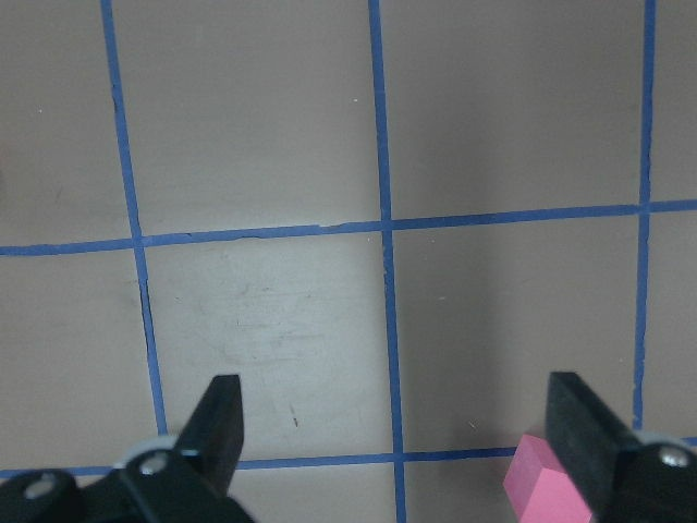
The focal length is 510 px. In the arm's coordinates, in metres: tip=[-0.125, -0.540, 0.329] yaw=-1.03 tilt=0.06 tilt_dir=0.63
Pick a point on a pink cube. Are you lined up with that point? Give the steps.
Pink cube: at (545, 479)
Where the gripper would land: (379, 250)
Error right in the image ≈ 0.142 m
Error up in the image ≈ -0.198 m
Image right, in the arm's axes = (cos(yaw), sin(yaw)) = (cos(-1.03), sin(-1.03)) = (0.515, -0.857)
Image up, in the arm's axes = (-sin(yaw), cos(yaw)) = (0.857, 0.515)
Move = error right × image right + error up × image up = 0.142 × (0.515, -0.857) + (-0.198) × (0.857, 0.515) = (-0.097, -0.224) m
Goal = tip + move = (-0.125, -0.540) + (-0.097, -0.224) = (-0.222, -0.764) m
Length of the move = √((-0.097)² + (-0.224)²) = 0.244 m
Lined up (within 0.02 m)? 0.244 ≥ 0.02, so no
